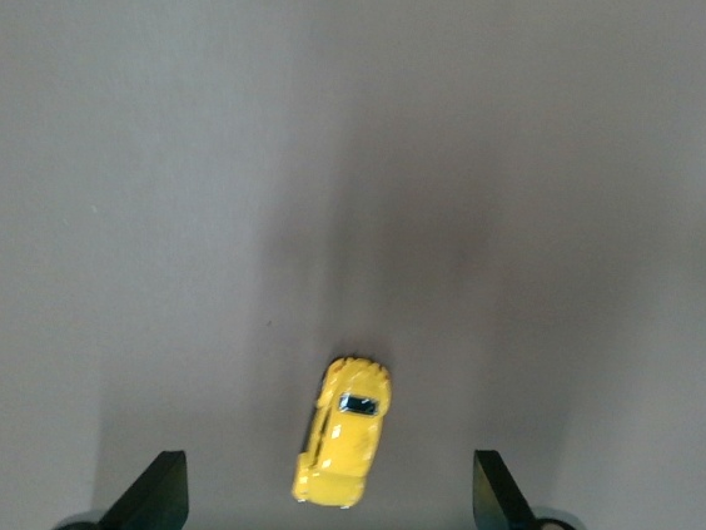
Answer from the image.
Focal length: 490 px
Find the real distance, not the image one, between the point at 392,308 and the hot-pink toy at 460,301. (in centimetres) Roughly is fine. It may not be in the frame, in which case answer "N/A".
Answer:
N/A
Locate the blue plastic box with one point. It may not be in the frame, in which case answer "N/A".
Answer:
N/A
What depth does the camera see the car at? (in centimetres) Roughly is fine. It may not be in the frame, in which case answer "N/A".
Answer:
31 cm.
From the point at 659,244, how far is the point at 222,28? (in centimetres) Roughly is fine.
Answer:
32 cm.
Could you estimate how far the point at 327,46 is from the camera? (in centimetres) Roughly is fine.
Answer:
29 cm.
